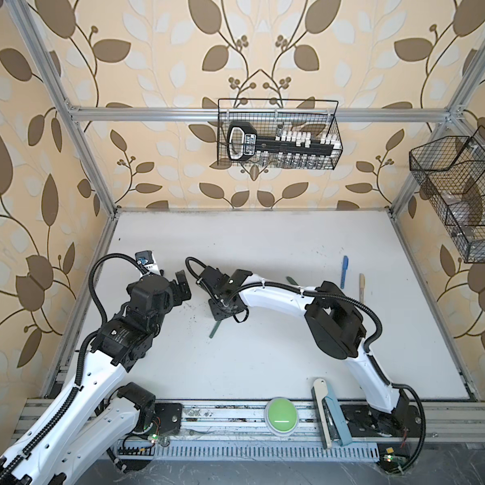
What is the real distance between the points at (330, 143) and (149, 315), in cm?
65.9
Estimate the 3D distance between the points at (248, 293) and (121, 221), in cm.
76.3
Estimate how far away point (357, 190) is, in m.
1.180
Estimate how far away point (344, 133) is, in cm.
99.5
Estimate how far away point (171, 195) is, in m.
1.205
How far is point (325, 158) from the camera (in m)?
0.871
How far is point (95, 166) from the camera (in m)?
1.096
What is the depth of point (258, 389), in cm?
80.2
